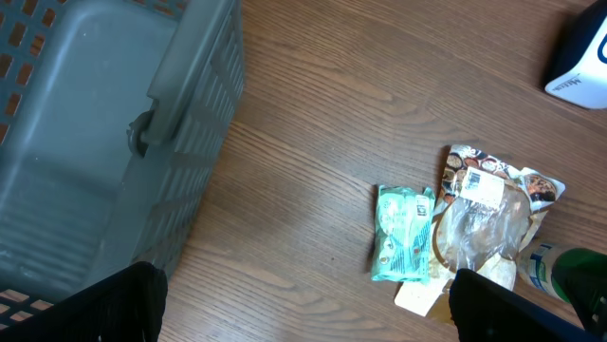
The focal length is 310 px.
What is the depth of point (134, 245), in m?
0.17
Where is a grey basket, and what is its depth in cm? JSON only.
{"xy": [115, 60], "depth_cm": 38.2}
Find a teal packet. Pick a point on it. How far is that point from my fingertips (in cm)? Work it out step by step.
Where the fingertips would meet: at (301, 281), depth: about 9.5 cm
Teal packet: at (403, 210), depth: about 38.9 cm
Ahead = object depth - fingertip depth = 38.9 - 9.5 = 29.4 cm
Right of the fingertips: about 12.6 cm
Down from the fingertips: about 1.5 cm
Total distance = sqrt(ahead^2 + right^2 + down^2) = sqrt(29.4^2 + 12.6^2 + 1.5^2) = 32.0 cm
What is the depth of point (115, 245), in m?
0.17
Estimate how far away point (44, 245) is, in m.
0.36
